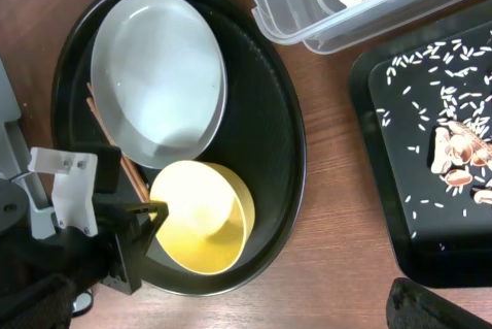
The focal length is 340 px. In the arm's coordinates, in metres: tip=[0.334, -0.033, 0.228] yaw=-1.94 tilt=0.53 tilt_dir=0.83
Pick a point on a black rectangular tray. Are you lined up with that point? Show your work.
Black rectangular tray: at (471, 250)
Where the gripper would land: (356, 155)
Offset right in the picture ≈ 0.096 m
Offset up in the picture ≈ -0.067 m
Picture right, in the arm's axes = (cos(yaw), sin(yaw)) = (cos(-1.94), sin(-1.94)) = (-0.361, -0.933)
Picture up, in the arm's axes = (-sin(yaw), cos(yaw)) = (0.933, -0.361)
Move = offset right × picture right + offset up × picture up = 0.096 × (-0.361, -0.933) + (-0.067) × (0.933, -0.361) = (-0.097, -0.065) m
New position = tip + move = (0.334, -0.033) + (-0.097, -0.065) = (0.237, -0.098) m
Distance to move = √((-0.097)² + (-0.065)²) = 0.117 m
Lined up (within 0.02 m)? 0.117 ≥ 0.02, so no
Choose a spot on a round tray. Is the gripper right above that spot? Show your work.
Round tray: at (256, 146)
Where the gripper would land: (356, 155)
Offset right in the picture ≈ -0.095 m
Offset up in the picture ≈ 0.000 m
Picture right, in the arm's axes = (cos(yaw), sin(yaw)) = (cos(-1.94), sin(-1.94)) = (-0.361, -0.933)
Picture up, in the arm's axes = (-sin(yaw), cos(yaw)) = (0.933, -0.361)
Move = offset right × picture right + offset up × picture up = -0.095 × (-0.361, -0.933) + 0.000 × (0.933, -0.361) = (0.034, 0.089) m
New position = tip + move = (0.334, -0.033) + (0.034, 0.089) = (0.368, 0.056) m
Distance to move = √(0.034² + 0.089²) = 0.095 m
Lined up (within 0.02 m)? 0.095 ≥ 0.02, so no
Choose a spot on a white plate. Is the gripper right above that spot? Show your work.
White plate: at (159, 72)
Where the gripper would land: (356, 155)
Offset right in the picture ≈ -0.216 m
Offset up in the picture ≈ 0.074 m
Picture right, in the arm's axes = (cos(yaw), sin(yaw)) = (cos(-1.94), sin(-1.94)) = (-0.361, -0.933)
Picture up, in the arm's axes = (-sin(yaw), cos(yaw)) = (0.933, -0.361)
Move = offset right × picture right + offset up × picture up = -0.216 × (-0.361, -0.933) + 0.074 × (0.933, -0.361) = (0.147, 0.175) m
New position = tip + move = (0.334, -0.033) + (0.147, 0.175) = (0.481, 0.142) m
Distance to move = √(0.147² + 0.175²) = 0.229 m
Lined up (within 0.02 m)? 0.229 ≥ 0.02, so no
